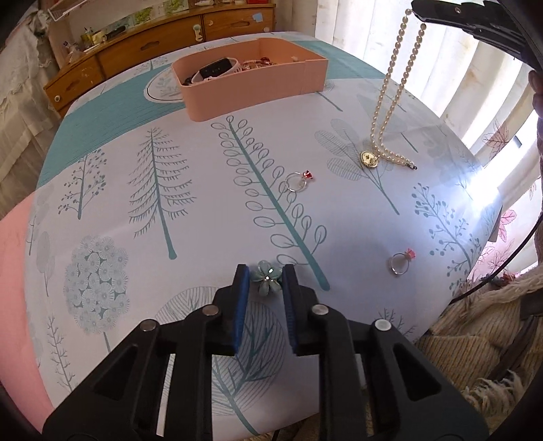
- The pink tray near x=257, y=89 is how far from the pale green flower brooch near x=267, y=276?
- I'd say 7.6 inches.
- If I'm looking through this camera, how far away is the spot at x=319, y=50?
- Somewhere near 13.5 inches.
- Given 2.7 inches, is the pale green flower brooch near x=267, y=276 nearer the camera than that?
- no
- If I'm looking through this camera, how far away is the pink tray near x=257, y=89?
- It's about 8.0 inches away.
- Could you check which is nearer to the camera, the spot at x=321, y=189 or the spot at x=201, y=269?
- The closer one is the spot at x=201, y=269.
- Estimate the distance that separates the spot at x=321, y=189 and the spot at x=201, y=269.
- The distance is about 4.3 inches.
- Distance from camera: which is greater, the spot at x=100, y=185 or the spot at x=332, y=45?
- That's the spot at x=332, y=45.
